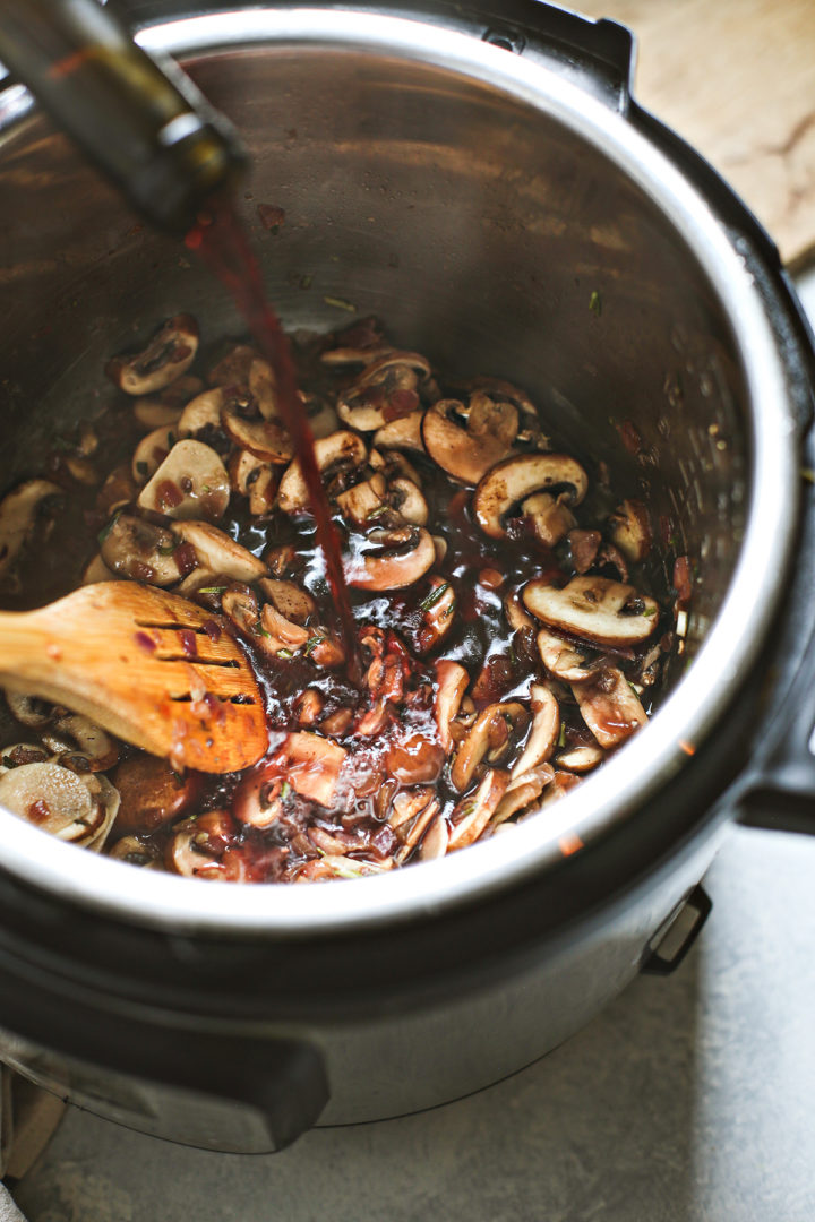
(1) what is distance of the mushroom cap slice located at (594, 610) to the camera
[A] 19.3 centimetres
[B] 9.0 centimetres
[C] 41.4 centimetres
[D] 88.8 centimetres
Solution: [C]
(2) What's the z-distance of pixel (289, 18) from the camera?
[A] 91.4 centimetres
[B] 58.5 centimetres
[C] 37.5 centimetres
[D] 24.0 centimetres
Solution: [C]
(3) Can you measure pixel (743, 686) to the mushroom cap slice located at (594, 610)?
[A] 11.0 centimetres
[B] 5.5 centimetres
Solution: [A]
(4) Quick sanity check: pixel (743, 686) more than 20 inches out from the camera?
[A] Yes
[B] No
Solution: [B]
